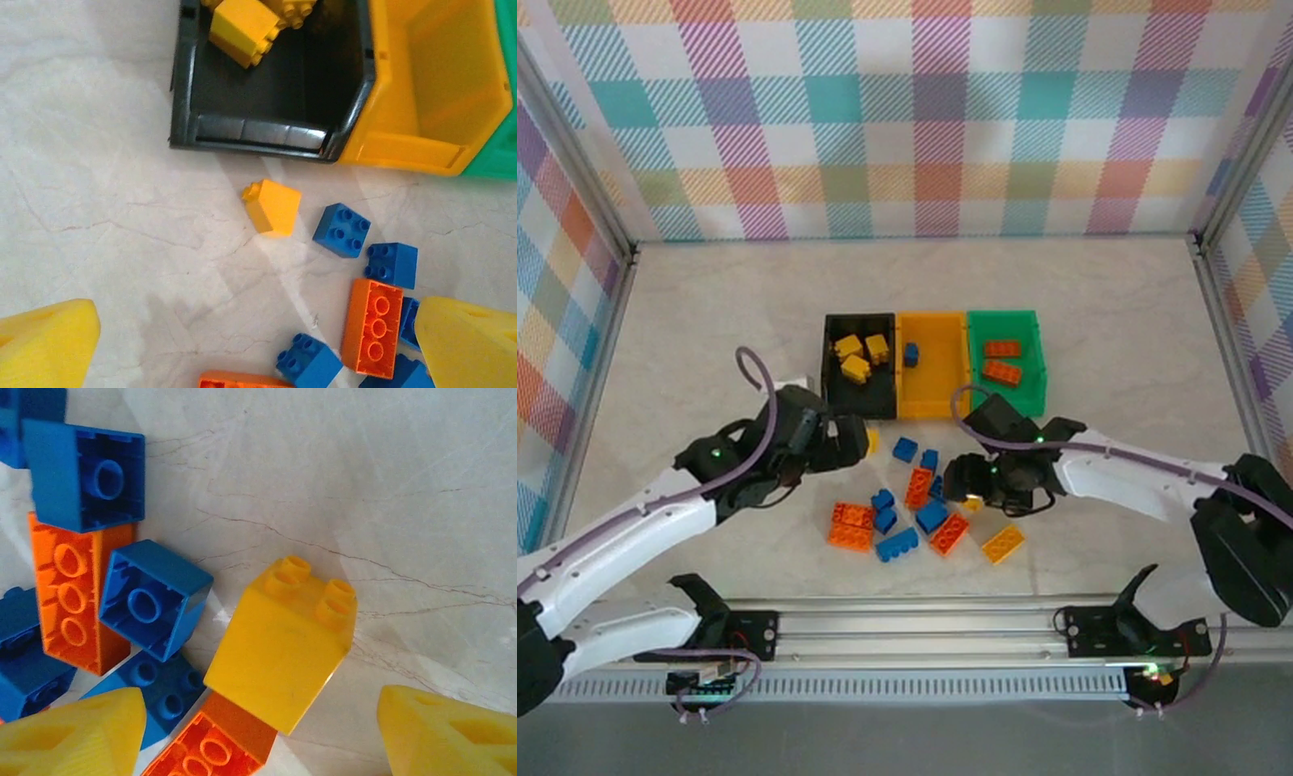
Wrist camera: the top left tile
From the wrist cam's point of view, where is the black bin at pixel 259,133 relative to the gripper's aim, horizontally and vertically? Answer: 0.1 inches to the right and 0.7 inches up should do it.
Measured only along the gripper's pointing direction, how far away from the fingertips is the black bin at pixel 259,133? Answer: 5.4 inches more.
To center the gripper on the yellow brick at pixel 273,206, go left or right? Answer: That's right.
